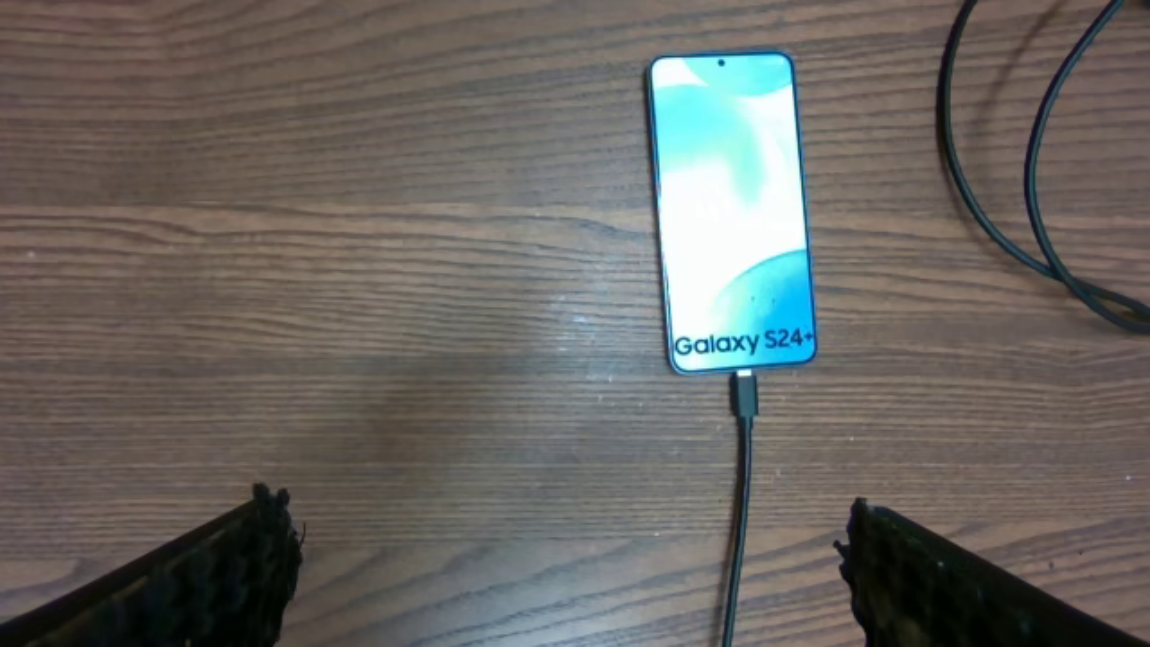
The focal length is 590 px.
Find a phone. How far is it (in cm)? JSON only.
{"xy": [721, 96], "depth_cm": 28.9}
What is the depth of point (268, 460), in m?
0.275
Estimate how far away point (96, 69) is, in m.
0.273
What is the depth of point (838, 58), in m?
0.305
